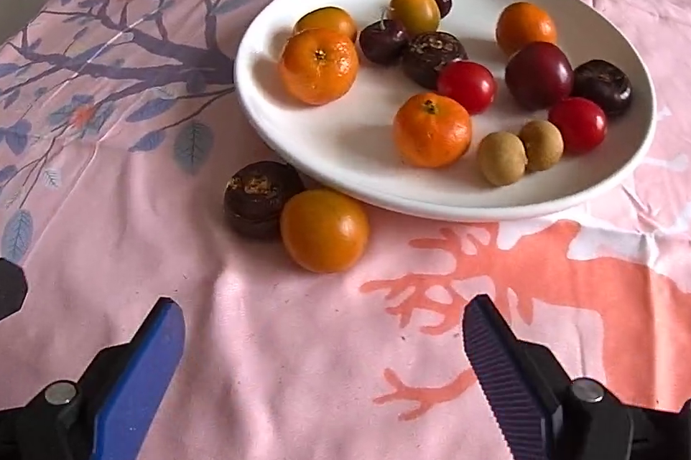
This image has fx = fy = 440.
For the red fruit at (538, 76) to end up at the smooth round orange fruit at (322, 222), does it shift right or left?
A: right
B: left
B: left
In the robot's view, is the smooth round orange fruit at (322, 222) wider than 3 inches?
A: No
B: Yes
A: No
With the white oval plate at (342, 141) as reference, pick right or left: where is the red tomato at (577, 118) in the image?
A: right
B: left
A: right
Up or down: where is the red tomato at (577, 118) in the image relative to the smooth round orange fruit at (322, 222)?
A: down
B: up
B: up
Compared with the smooth round orange fruit at (322, 222), is the white oval plate at (342, 141) down or up in the picture?
A: up
B: down
A: up
To drag the red fruit at (538, 76) across to the smooth round orange fruit at (322, 222), does it go up or down in the image?
A: down
B: up
A: down
